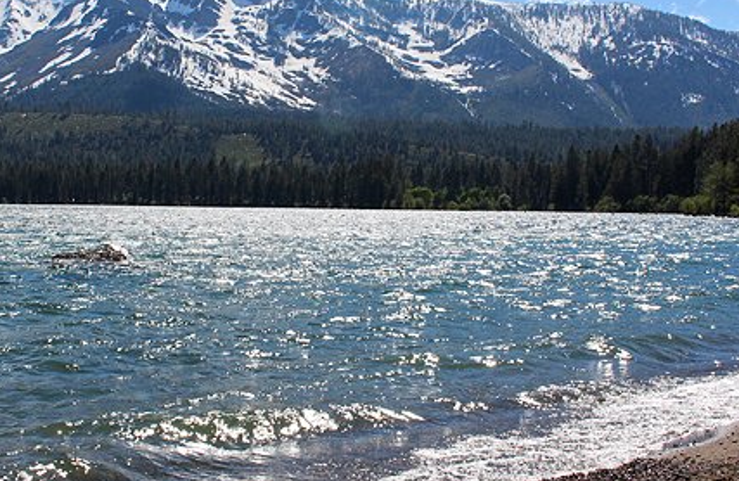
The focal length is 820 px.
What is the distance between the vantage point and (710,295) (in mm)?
40445

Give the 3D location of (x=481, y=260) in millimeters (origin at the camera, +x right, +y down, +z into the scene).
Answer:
(8248, 1451, 61371)

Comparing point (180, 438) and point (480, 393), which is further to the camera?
point (480, 393)

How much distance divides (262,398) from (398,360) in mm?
5840

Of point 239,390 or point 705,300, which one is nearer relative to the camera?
point 239,390

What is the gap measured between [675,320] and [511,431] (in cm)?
1770

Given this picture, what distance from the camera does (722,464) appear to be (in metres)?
13.9

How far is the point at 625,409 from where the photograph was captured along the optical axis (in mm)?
19422

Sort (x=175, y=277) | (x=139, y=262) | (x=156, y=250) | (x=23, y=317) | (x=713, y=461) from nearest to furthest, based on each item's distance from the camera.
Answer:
(x=713, y=461)
(x=23, y=317)
(x=175, y=277)
(x=139, y=262)
(x=156, y=250)

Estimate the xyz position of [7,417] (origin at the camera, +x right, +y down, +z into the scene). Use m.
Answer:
(-7.87, 3.86, 17.63)

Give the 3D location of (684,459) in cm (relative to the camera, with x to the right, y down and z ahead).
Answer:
(534, 372, 1448)

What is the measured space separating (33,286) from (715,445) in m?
36.2

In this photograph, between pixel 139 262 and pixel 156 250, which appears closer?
pixel 139 262

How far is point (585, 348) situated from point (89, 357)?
50.6ft

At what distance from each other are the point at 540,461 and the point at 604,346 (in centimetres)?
1258

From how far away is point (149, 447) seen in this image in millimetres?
15878

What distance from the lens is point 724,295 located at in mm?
40418

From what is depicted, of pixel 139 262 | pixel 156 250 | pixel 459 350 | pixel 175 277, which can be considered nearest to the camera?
pixel 459 350

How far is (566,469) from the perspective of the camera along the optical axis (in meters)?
14.7

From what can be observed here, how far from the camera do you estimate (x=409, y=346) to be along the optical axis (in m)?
26.5

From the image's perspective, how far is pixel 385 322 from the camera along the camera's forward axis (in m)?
31.5

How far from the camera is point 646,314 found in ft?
113

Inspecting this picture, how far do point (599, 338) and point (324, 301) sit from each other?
1323 centimetres
